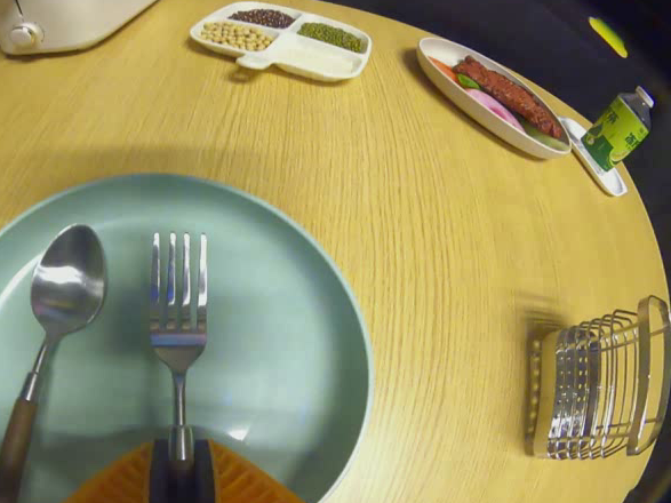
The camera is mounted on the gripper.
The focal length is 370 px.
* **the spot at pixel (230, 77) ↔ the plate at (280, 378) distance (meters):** 0.271
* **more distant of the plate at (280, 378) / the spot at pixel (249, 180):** spot at pixel (249, 180)
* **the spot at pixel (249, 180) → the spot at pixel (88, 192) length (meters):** 0.098
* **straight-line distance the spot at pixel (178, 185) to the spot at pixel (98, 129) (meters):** 0.109
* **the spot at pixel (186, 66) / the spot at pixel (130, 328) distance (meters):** 0.264
